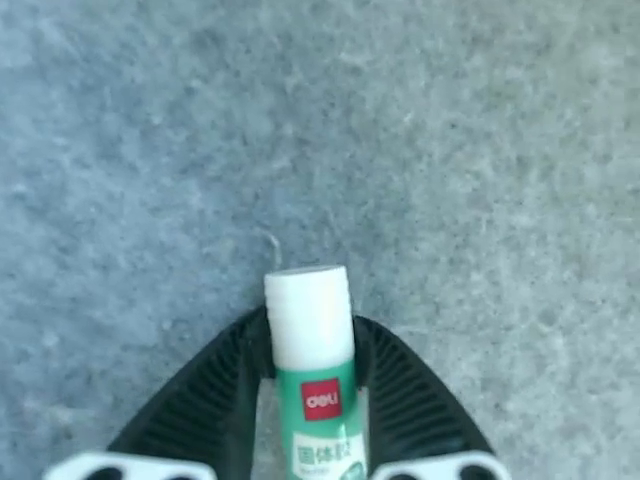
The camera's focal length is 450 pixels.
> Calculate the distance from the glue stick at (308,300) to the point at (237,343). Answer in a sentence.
The actual distance between the glue stick at (308,300) and the point at (237,343) is close to 0.8 in.
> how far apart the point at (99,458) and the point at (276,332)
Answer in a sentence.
The segment joining the point at (99,458) and the point at (276,332) has a length of 2.0 in.
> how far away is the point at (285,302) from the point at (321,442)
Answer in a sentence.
Between the point at (321,442) and the point at (285,302), the distance is 1.5 in.
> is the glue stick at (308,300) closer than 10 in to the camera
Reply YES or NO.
YES
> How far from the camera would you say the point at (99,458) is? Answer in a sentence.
In camera coordinates, the point at (99,458) has a depth of 3.1 in.
